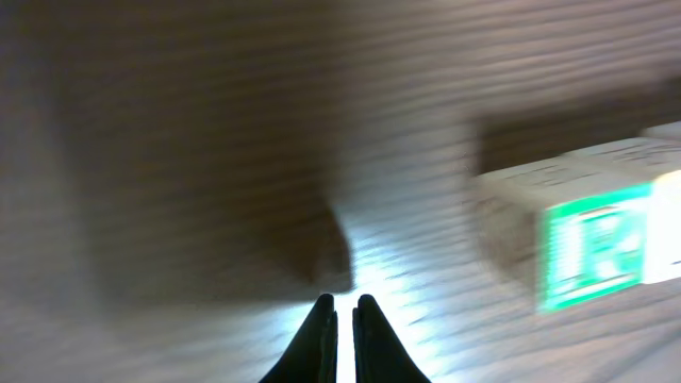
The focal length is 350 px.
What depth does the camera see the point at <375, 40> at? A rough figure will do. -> Roughly 86 millimeters from the viewpoint.
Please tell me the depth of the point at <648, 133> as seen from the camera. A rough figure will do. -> I'd say 110 millimeters.
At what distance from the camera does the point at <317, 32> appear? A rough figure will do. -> About 83 millimeters.
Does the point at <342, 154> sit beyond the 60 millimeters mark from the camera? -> Yep.
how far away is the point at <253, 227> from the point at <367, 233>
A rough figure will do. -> They're about 32 millimeters apart.
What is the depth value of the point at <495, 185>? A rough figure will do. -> I'd estimate 94 millimeters.
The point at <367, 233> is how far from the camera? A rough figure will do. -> Maybe 100 millimeters.
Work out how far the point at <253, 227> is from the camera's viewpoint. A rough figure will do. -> 93 millimeters from the camera.
